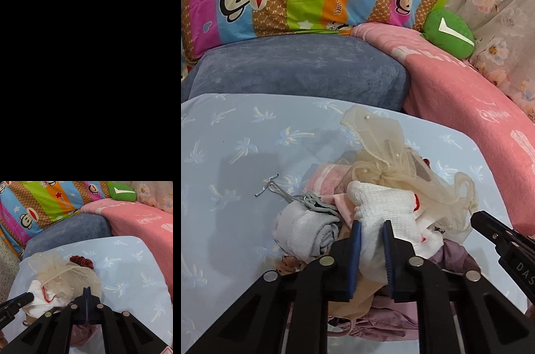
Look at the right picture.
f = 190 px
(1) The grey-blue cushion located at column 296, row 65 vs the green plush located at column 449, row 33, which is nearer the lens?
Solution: grey-blue cushion
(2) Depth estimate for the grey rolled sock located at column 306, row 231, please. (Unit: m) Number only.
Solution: 0.136
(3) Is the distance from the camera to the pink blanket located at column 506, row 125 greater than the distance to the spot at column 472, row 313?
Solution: Yes.
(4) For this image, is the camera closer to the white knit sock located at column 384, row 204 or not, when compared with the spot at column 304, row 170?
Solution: Yes.
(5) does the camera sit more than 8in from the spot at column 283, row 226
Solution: No.
